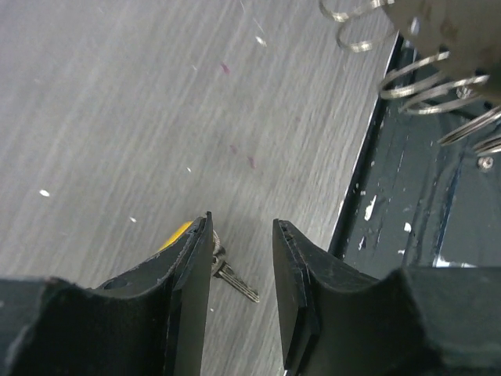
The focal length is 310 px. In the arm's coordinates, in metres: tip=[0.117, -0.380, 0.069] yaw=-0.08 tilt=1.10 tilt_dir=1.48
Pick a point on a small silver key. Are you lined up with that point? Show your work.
Small silver key: pixel (235, 280)
Spot straight below the gripper: (242, 235)
Offset right in the image ≈ -0.005 m
Offset up in the image ≈ -0.027 m
Image right, in the arm's axes = (cos(yaw), sin(yaw)) = (cos(-0.08), sin(-0.08)) = (0.997, -0.080)
Image up, in the arm's axes = (-sin(yaw), cos(yaw)) = (0.080, 0.997)
Move = offset right × image right + offset up × image up = -0.005 × (0.997, -0.080) + (-0.027) × (0.080, 0.997) = (-0.007, -0.027) m
Goal = tip + move = (0.117, -0.380) + (-0.007, -0.027) = (0.110, -0.407) m
Distance to move = √((-0.007)² + (-0.027)²) = 0.028 m
Lined up (within 0.02 m)? 0.028 ≥ 0.02, so no
